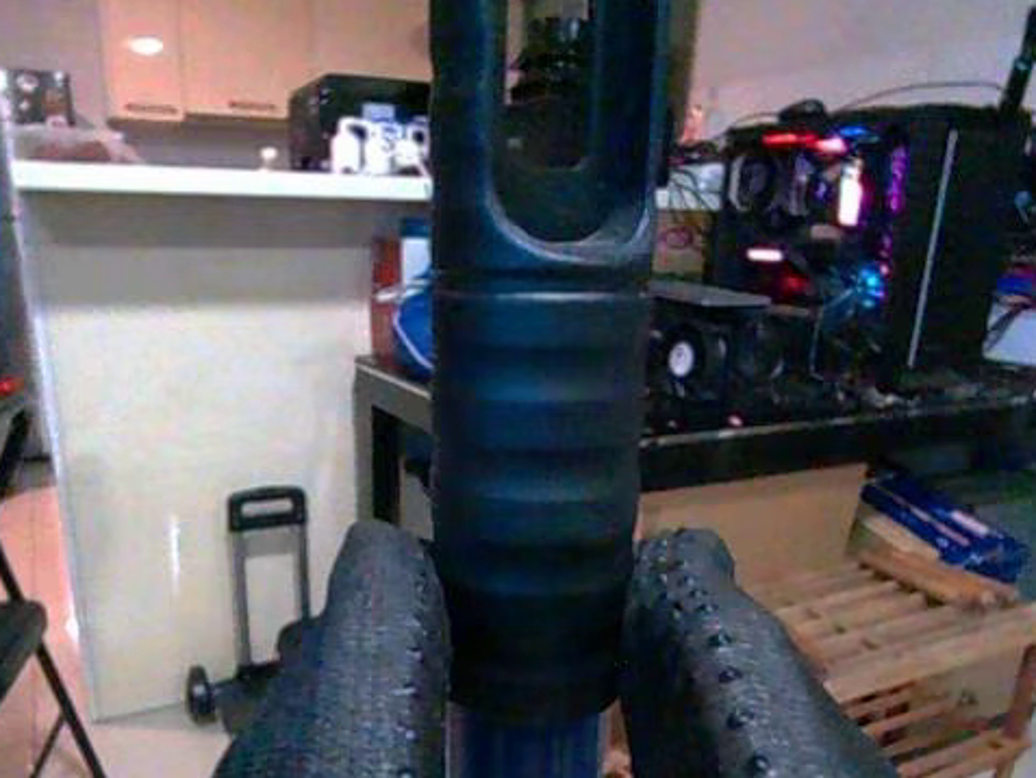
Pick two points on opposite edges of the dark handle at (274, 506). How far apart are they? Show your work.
Real size ≈ 13.6 cm
Endpoints: (229, 513), (304, 503)
Size in pixels = √((304 − 229)² + (513 − 503)²) = 76 px
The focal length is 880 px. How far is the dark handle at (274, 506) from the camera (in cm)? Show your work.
Depth = focal length × real size ÷ size in pixels = 880 × 13.6 ÷ 76 = 157.5 cm
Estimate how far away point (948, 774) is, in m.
1.119
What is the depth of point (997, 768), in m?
1.194
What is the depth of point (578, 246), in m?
0.084
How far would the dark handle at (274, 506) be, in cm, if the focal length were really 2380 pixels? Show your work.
Depth = focal length × real size ÷ size in pixels = 2380 × 13.6 ÷ 76 = 425.9 cm
